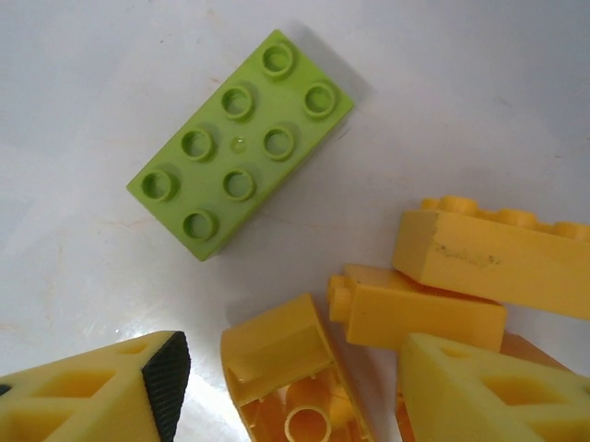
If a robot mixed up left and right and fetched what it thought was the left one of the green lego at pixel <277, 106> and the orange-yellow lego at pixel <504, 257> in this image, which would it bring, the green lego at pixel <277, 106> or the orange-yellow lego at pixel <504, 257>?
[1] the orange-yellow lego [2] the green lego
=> 1
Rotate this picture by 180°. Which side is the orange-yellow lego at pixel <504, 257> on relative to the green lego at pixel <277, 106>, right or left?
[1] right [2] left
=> 2
